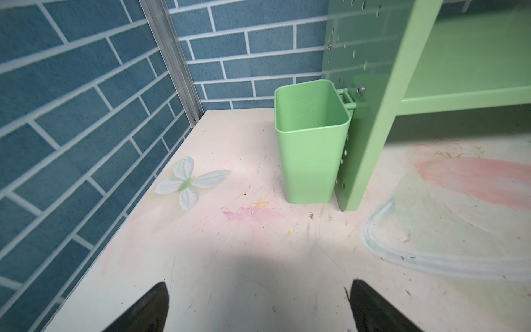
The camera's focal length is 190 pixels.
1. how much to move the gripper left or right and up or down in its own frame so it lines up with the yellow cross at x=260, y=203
Right 0.6 cm; down 4.9 cm
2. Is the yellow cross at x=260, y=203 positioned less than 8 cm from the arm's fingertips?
No
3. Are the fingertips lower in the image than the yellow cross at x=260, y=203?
Yes
